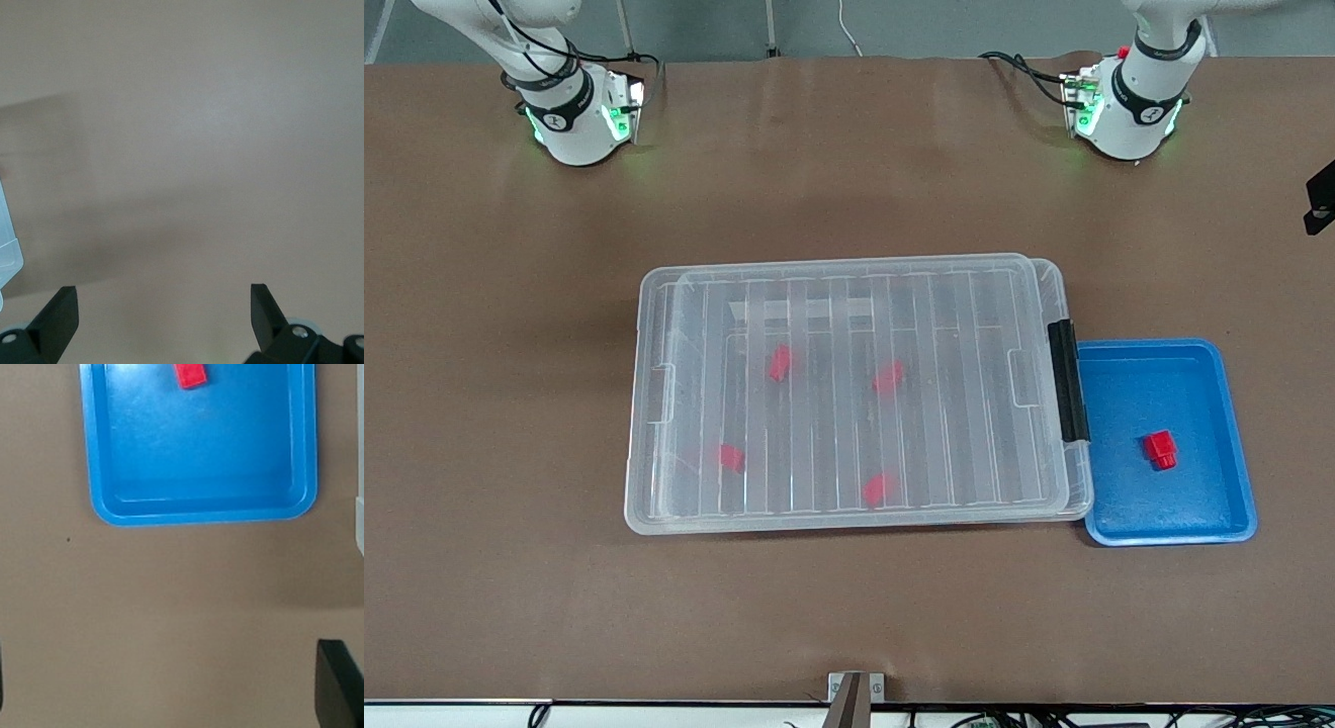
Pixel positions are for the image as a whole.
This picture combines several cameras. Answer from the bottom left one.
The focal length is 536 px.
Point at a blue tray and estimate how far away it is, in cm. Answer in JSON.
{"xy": [106, 493], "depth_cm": 63.7}
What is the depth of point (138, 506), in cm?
64.5
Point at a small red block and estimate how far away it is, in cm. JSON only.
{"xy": [188, 364], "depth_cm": 60.0}
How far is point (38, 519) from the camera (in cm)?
66.2
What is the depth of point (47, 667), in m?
0.692
